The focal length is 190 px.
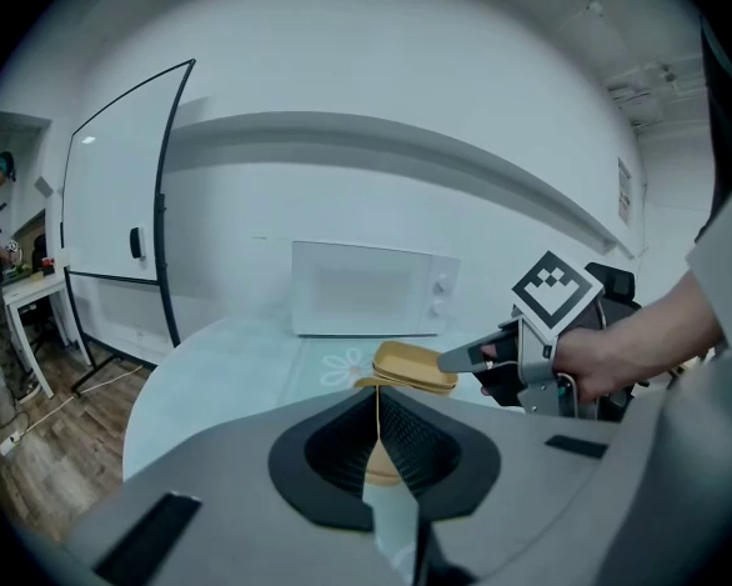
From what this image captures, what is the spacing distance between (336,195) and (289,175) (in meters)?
0.23

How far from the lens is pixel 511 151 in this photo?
1.921 ft

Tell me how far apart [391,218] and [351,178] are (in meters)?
0.25

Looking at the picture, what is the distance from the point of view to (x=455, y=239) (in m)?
0.84

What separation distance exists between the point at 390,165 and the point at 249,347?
85.4 centimetres

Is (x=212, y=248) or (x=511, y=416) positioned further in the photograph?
(x=212, y=248)

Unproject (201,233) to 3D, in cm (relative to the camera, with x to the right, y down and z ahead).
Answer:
(-81.2, -29.6, 74.6)

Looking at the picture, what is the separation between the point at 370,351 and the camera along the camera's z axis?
47.0cm

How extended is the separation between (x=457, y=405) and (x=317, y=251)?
41.2 cm

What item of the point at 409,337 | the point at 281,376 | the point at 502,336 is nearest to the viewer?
the point at 502,336

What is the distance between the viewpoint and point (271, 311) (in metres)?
0.62

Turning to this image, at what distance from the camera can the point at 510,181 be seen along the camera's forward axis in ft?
2.50

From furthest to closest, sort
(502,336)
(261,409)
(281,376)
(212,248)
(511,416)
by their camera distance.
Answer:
(212,248), (281,376), (261,409), (502,336), (511,416)

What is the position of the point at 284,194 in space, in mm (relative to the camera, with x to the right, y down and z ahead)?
(-359, -431, 738)

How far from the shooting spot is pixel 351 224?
0.79m

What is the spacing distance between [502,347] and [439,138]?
0.82 meters

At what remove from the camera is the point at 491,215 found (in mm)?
811

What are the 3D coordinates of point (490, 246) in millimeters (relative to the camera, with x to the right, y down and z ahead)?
(644, -243, 856)

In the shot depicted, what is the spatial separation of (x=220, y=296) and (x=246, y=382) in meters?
0.76

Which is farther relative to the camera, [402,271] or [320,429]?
[402,271]

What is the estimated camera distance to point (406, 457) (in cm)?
7.4

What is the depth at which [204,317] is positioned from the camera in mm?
864

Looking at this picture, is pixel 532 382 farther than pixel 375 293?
No
